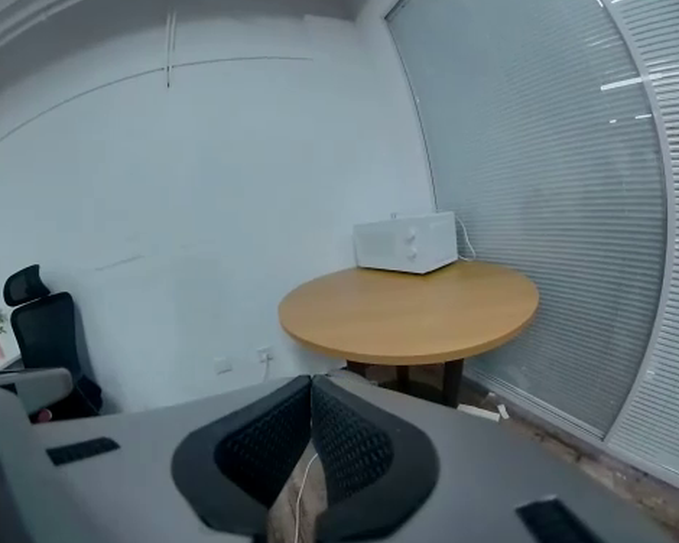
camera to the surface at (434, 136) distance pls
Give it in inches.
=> 42.9 in
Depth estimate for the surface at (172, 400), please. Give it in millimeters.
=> 916 mm
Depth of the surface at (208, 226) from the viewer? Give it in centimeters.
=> 97.1 cm
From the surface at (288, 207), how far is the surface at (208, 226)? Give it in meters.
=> 0.431 m
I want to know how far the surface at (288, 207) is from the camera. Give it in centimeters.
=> 114.5 cm
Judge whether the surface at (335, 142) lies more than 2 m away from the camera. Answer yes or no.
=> No
